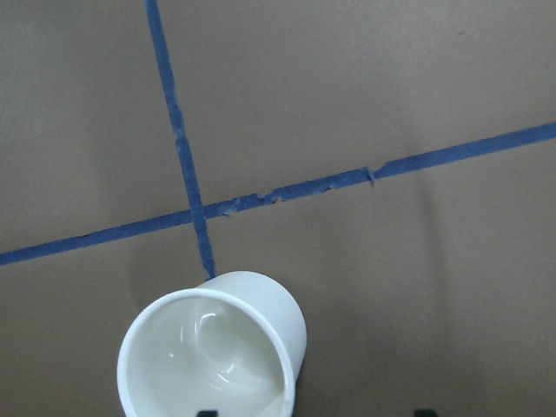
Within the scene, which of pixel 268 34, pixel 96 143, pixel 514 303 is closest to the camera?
pixel 514 303

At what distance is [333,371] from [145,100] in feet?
0.782

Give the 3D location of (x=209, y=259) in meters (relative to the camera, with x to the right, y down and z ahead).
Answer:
(-0.051, 0.038, 0.293)

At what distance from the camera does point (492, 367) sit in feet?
0.849

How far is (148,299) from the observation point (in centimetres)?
30.3

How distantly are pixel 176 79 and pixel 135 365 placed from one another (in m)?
0.196

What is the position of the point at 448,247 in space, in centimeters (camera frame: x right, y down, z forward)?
(11.1, 2.6, 26.3)

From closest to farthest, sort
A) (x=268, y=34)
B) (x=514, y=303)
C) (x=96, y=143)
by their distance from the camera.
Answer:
(x=514, y=303), (x=268, y=34), (x=96, y=143)

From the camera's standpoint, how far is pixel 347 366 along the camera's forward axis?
0.276m

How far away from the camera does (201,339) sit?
0.880 ft

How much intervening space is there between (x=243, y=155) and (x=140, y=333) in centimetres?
13.5

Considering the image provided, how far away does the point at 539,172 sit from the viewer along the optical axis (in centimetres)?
25.3

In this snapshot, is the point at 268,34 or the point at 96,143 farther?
the point at 96,143

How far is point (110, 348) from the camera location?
1.014 feet

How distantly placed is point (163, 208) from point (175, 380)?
4.72 inches

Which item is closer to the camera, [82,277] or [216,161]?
[216,161]

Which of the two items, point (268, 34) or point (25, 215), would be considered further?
point (25, 215)

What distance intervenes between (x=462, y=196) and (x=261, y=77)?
158mm

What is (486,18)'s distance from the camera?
25.7 centimetres

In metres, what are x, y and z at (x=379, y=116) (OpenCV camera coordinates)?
(0.067, -0.061, 0.270)

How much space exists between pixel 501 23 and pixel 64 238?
13.64 inches

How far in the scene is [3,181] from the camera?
1.066 ft

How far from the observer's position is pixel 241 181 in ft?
0.945
